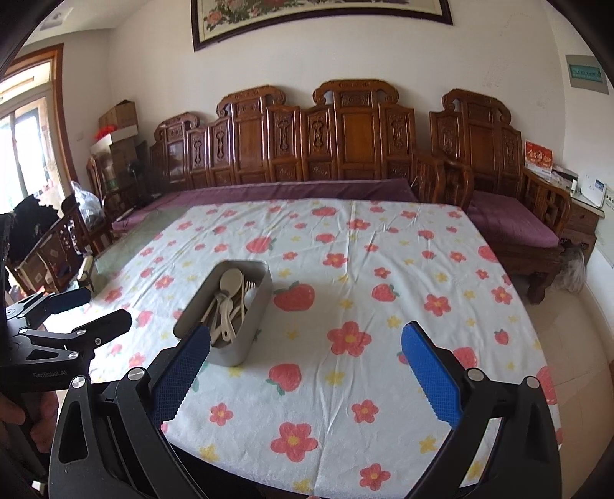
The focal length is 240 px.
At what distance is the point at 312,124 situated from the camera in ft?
4.231

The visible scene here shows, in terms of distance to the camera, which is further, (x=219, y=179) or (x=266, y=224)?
(x=219, y=179)

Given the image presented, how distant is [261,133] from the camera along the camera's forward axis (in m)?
1.376

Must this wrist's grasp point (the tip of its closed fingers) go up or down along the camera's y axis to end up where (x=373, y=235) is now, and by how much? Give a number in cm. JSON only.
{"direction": "up", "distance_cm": 10.0}

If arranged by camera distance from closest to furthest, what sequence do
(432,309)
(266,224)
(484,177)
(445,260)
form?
(432,309), (445,260), (266,224), (484,177)

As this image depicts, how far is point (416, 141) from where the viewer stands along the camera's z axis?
47.64 inches

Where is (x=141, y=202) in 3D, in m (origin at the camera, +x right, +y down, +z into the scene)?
(-1.347, -0.460, 1.555)

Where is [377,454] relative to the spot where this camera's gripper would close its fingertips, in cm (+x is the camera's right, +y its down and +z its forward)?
(8.6, 19.8, 7.3)

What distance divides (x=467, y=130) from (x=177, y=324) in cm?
164.7

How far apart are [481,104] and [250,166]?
1604 millimetres

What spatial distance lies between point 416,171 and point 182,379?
141.4 cm

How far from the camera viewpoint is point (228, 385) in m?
0.302

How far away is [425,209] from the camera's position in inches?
28.07

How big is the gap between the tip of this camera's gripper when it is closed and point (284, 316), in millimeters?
292

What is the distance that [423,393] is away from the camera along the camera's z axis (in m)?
0.258

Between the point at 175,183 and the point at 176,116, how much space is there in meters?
0.583

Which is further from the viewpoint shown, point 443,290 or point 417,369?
point 443,290

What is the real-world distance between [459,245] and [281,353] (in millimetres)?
508

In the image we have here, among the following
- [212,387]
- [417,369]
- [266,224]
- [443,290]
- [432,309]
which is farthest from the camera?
[266,224]

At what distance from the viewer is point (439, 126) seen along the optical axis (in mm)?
1087

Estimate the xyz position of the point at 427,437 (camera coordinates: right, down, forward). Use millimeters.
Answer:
(153, 224, 205)

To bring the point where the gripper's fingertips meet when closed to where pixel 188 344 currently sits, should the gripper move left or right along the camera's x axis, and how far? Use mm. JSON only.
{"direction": "left", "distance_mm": 54}

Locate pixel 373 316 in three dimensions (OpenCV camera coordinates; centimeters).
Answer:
(11.7, 9.9, 38.7)

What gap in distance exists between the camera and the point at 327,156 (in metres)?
1.341

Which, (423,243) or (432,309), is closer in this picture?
(432,309)

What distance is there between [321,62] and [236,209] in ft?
3.678

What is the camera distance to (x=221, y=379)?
1.019ft
